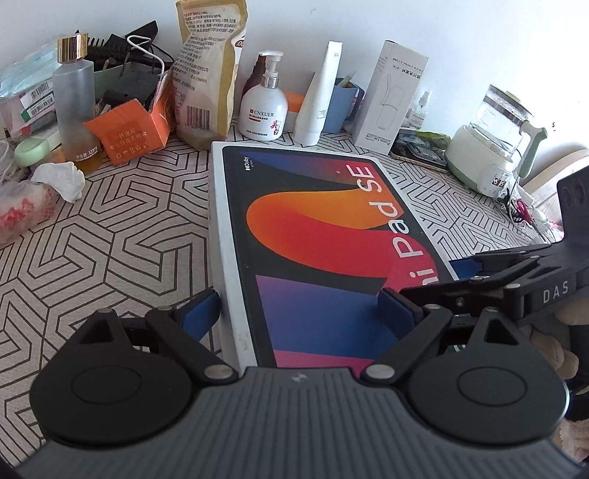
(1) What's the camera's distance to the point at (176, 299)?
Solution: 20.6 cm
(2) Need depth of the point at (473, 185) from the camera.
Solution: 50.7 cm
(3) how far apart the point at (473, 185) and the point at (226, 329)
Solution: 58.3 cm
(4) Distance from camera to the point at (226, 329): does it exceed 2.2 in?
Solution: Yes
